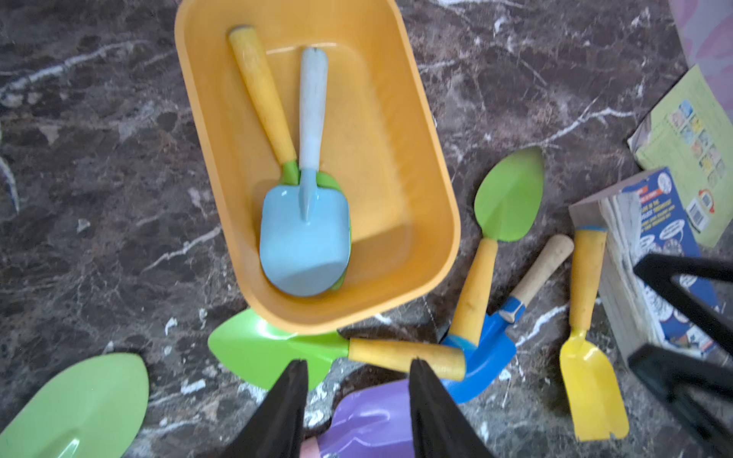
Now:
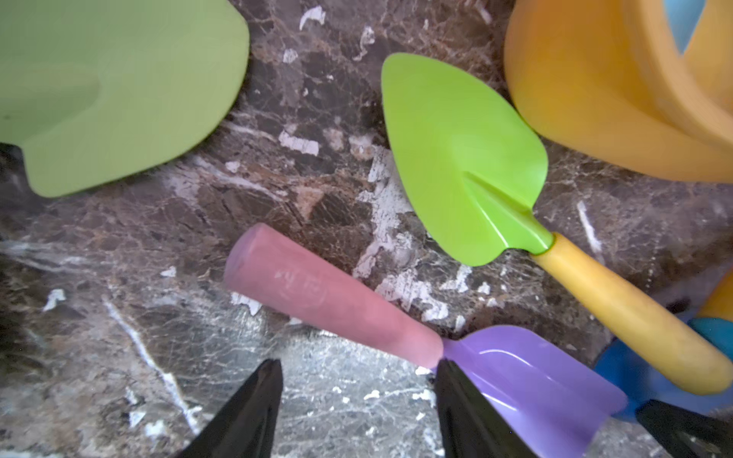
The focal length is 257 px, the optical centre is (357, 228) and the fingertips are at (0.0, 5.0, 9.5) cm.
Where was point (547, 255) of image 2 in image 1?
[350, 355]
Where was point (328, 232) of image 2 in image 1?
[231, 419]
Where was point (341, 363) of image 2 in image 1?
out of view
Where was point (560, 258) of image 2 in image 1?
[357, 353]
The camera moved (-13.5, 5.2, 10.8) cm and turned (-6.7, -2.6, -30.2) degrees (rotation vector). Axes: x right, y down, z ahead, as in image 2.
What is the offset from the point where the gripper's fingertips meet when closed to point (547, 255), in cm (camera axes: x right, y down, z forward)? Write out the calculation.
Same point in image 1: (350, 355)
Lens distortion: small
Corrected for the turn = (350, 355) rotated by (6.7, 2.6, 30.2) degrees = (309, 304)
Parallax in x = 309 − 547 = -238 px
Pixels from centre = 309 − 357 = -48 px
Depth = (focal length × move right − pixels from centre × move ahead) / parallax = (257 × (-13.5) − (-48) × 10.8) / (-238) = (-3469.5 − (-518.4)) / (-238) = -2951.1 / (-238) = 12.4 cm
Right of the camera = (x − centre x) × depth / focal length = (547 − 357) × 12.4 / 257 = 9.2 cm
Down from the camera = (y − centre y) × depth / focal length = (255 − 228) × 12.4 / 257 = 1.3 cm
From the fingertips = (right, down, depth) − fingertips = (9.2, 1.3, 12.4) − (0.0, 5.0, 9.5) = (9.2, -3.7, 2.9) cm
Between the fingers? no
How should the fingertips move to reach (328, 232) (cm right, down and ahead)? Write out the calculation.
Same point in image 1: (231, 419)
Lens distortion: small
Corrected for the turn = (231, 419) rotated by (6.7, 2.6, 30.2) degrees = (187, 297)
Parallax in x = 187 − 328 = -141 px
Pixels from centre = 187 − 357 = -170 px
Depth = (focal length × move right − pixels from centre × move ahead) / parallax = (257 × (-13.5) − (-170) × 10.8) / (-141) = (-3469.5 − (-1836)) / (-141) = -1633.5 / (-141) = 11.6 cm
Right of the camera = (x − centre x) × depth / focal length = (328 − 357) × 11.6 / 257 = -1.3 cm
Down from the camera = (y − centre y) × depth / focal length = (232 − 228) × 11.6 / 257 = 0.2 cm
From the fingertips = (right, down, depth) − fingertips = (-1.3, 0.2, 11.6) − (0.0, 5.0, 9.5) = (-1.3, -4.8, 2.1) cm
Between the fingers? no
